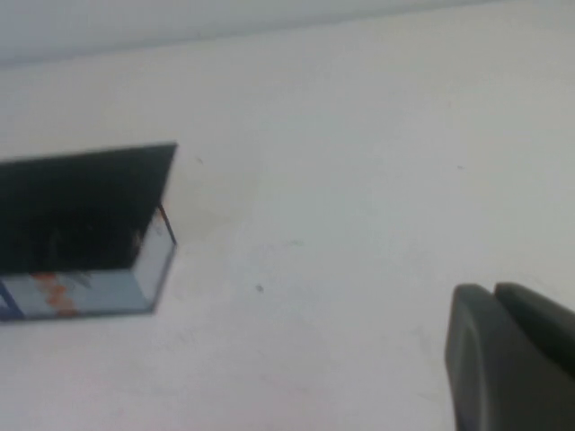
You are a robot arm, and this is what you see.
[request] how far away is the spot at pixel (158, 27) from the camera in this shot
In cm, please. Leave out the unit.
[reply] 71.3
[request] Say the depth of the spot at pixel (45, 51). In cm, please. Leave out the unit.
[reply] 73.6
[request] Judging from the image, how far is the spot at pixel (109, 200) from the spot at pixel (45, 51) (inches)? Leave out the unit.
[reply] 18.1
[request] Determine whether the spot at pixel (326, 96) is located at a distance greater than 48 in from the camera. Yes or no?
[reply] No
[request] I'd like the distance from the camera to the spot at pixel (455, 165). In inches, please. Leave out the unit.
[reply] 16.3
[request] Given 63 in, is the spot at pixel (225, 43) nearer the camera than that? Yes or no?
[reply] Yes
